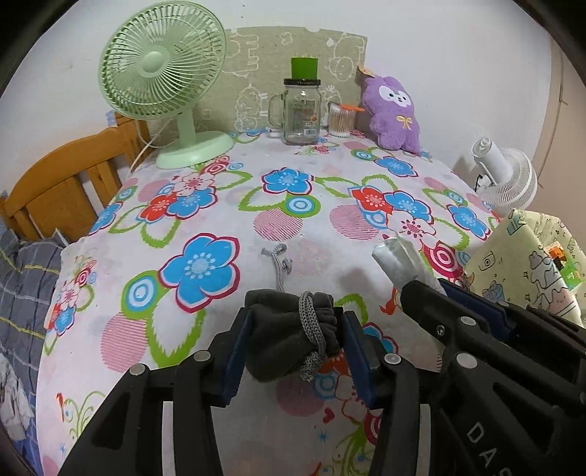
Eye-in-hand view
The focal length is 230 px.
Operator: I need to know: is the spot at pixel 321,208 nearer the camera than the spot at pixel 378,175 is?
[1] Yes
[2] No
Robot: 1
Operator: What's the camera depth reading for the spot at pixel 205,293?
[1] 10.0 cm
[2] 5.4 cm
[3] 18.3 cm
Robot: 3
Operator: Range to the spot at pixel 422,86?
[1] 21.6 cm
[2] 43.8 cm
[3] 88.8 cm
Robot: 2
